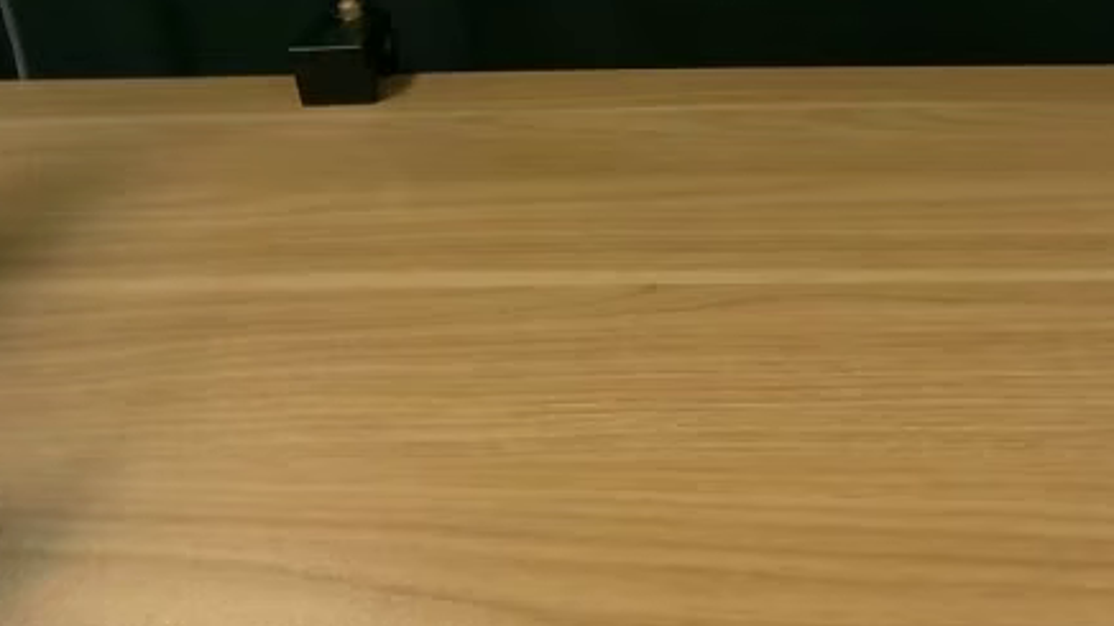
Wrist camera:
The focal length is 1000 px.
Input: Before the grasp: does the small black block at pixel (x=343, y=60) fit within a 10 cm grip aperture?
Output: yes
